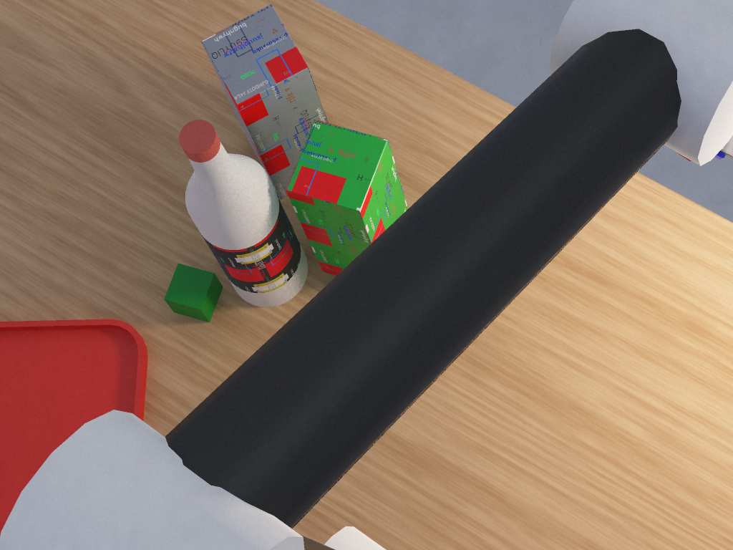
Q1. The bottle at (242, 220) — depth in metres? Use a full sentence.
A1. The distance between the lens and the bottle at (242, 220) is 1.39 metres.

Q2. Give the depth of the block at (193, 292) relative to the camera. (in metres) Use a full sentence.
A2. Looking through the camera, the block at (193, 292) is about 1.55 metres away.

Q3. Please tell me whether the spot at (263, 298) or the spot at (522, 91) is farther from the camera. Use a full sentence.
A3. Of the spot at (263, 298) and the spot at (522, 91), the one sitting further away is the spot at (522, 91).

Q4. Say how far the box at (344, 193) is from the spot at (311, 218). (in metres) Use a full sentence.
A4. The spot at (311, 218) lies at a distance from the box at (344, 193) of about 0.06 metres.

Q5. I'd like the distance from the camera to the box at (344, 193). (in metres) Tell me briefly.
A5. The depth at the box at (344, 193) is 1.39 metres.

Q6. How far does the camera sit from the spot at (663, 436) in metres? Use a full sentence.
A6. Relative to the camera, the spot at (663, 436) sits at a depth of 1.48 metres.

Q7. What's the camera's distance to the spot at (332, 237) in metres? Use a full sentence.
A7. The distance between the lens and the spot at (332, 237) is 1.47 metres.

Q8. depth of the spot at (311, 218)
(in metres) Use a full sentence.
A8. In this image, the depth of the spot at (311, 218) is roughly 1.44 metres.

